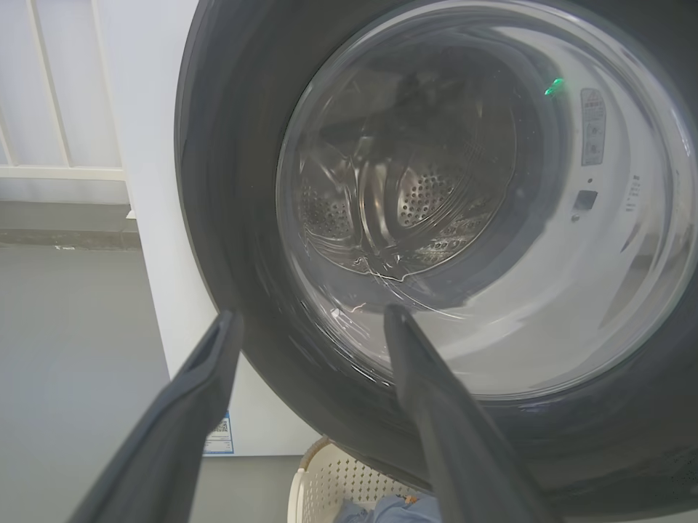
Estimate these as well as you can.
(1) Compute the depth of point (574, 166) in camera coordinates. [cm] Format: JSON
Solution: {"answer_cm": 39.0}
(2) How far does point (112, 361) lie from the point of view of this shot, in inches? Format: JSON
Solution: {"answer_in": 27.5}
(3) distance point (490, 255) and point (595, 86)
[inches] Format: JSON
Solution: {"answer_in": 7.8}
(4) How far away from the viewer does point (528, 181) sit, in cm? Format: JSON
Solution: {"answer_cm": 40.4}
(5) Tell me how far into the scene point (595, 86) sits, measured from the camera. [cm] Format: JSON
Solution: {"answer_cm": 34.1}
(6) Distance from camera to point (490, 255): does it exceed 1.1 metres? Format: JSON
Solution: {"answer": false}
